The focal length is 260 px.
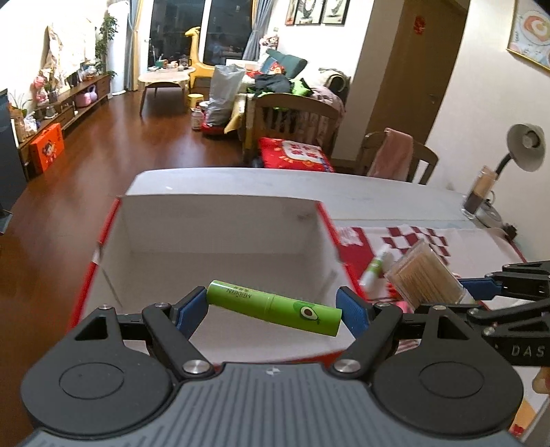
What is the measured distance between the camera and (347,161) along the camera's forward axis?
7.807ft

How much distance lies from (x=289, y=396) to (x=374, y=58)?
2.357 metres

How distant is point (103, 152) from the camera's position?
6.413 feet

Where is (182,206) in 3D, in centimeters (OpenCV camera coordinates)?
(-11.9, -3.0, 32.6)

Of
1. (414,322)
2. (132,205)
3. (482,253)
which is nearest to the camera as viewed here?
(414,322)

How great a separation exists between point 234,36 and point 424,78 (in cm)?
339.9

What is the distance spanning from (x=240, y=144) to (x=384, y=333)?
246.6 centimetres

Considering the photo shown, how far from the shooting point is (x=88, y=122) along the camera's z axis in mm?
2453

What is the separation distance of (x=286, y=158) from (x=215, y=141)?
4.919 feet

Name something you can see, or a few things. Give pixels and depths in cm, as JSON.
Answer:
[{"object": "open red box", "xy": [220, 237], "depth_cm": 36.9}, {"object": "white table", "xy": [220, 182], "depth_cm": 53.8}, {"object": "green tube", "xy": [275, 307], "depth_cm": 13.3}]

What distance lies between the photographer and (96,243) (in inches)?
48.49

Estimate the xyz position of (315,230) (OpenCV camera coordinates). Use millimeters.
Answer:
(61, 2, 359)

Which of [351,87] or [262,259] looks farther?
[351,87]

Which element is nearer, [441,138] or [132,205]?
[132,205]

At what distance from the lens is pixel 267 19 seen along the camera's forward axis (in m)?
3.398

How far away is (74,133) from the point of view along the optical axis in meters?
2.187

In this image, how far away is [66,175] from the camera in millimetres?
1617

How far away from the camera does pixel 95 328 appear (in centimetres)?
7.6
